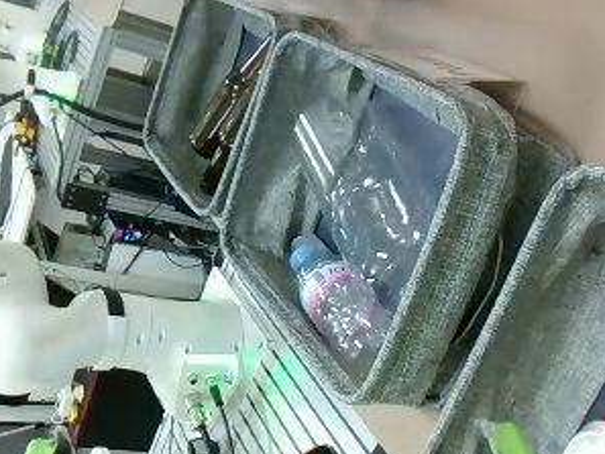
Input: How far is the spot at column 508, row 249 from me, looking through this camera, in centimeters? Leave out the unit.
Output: 49.3
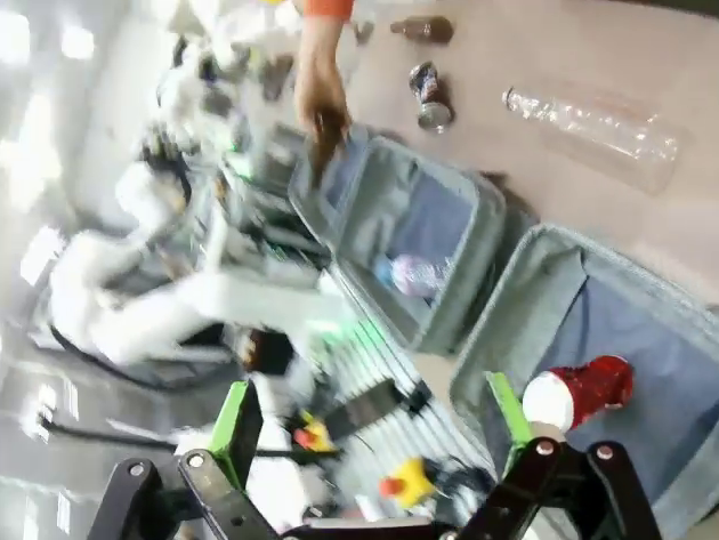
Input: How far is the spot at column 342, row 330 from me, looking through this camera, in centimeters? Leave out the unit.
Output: 107.4
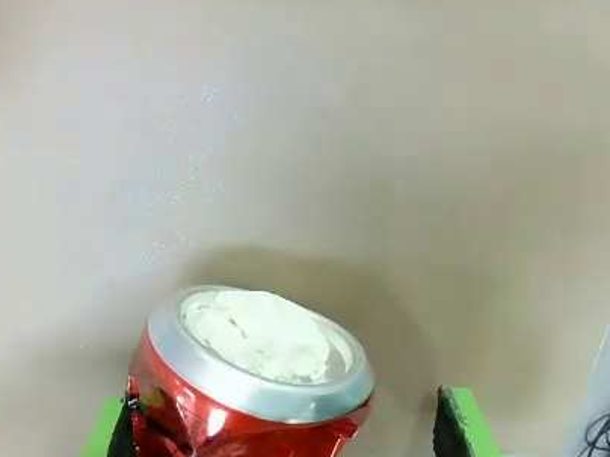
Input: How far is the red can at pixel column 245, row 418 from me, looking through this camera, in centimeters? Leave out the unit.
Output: 11.0
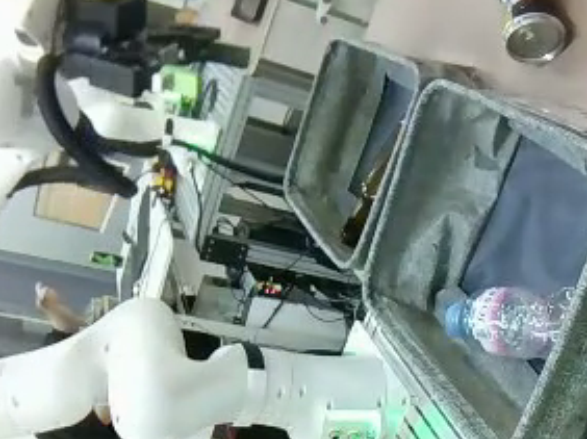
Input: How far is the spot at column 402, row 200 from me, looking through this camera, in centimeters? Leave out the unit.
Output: 69.2
